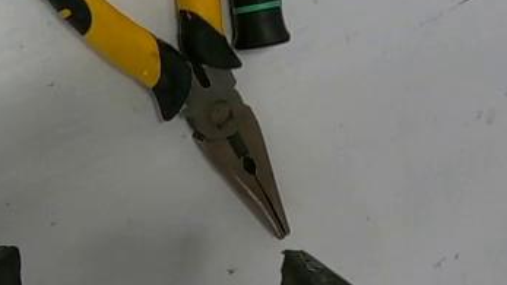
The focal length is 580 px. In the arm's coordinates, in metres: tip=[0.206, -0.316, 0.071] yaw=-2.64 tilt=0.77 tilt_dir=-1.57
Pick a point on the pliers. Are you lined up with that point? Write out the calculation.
Pliers: at (190, 81)
Where the gripper would land if lowered vertically: (87, 212)
Offset right in the image: about 0.032 m
Offset up in the image: about 0.044 m
Image right, in the arm's axes = (cos(yaw), sin(yaw)) = (cos(-2.64), sin(-2.64)) = (-0.877, -0.481)
Image up, in the arm's axes = (-sin(yaw), cos(yaw)) = (0.481, -0.877)
Move = offset right * image right + offset up * image up = 0.032 * (-0.877, -0.481) + 0.044 * (0.481, -0.877) = (-0.007, -0.054) m
Target = tip + move = (0.206, -0.316) + (-0.007, -0.054) = (0.199, -0.370) m
Length of the move = sqrt((-0.007)^2 + (-0.054)^2) = 0.054 m
Lined up (within 0.02 m)? 0.054 >= 0.02, so no
